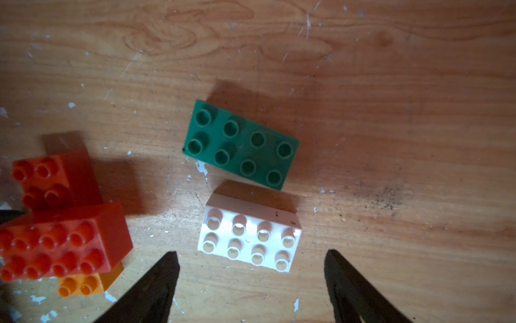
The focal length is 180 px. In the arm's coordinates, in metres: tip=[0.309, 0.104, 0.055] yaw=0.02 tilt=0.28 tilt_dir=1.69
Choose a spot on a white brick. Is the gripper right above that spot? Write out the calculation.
White brick: at (251, 237)
Going straight down, the gripper lands at: (255, 235)
Offset right in the picture ≈ -0.002 m
Offset up in the picture ≈ -0.003 m
Picture right, in the arm's axes = (cos(yaw), sin(yaw)) = (cos(0.02), sin(0.02)) = (1.000, 0.020)
Picture up, in the arm's axes = (-sin(yaw), cos(yaw)) = (-0.020, 1.000)
Move = offset right × picture right + offset up × picture up = -0.002 × (1.000, 0.020) + (-0.003) × (-0.020, 1.000) = (-0.002, -0.003) m
Goal = tip + move = (0.309, 0.104) + (-0.002, -0.003) = (0.307, 0.101) m
Distance to move = √((-0.002)² + (-0.003)²) = 0.004 m
Lined up (within 0.02 m)? 0.004 < 0.02, so yes
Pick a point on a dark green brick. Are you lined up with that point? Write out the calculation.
Dark green brick: at (241, 145)
Going straight down, the gripper lands at: (255, 235)
Offset right in the picture ≈ -0.008 m
Offset up in the picture ≈ 0.054 m
Picture right, in the arm's axes = (cos(yaw), sin(yaw)) = (cos(0.02), sin(0.02)) = (1.000, 0.020)
Picture up, in the arm's axes = (-sin(yaw), cos(yaw)) = (-0.020, 1.000)
Move = offset right × picture right + offset up × picture up = -0.008 × (1.000, 0.020) + 0.054 × (-0.020, 1.000) = (-0.009, 0.054) m
Goal = tip + move = (0.309, 0.104) + (-0.009, 0.054) = (0.300, 0.158) m
Distance to move = √((-0.009)² + 0.054²) = 0.055 m
Lined up (within 0.02 m)? 0.055 ≥ 0.02, so no
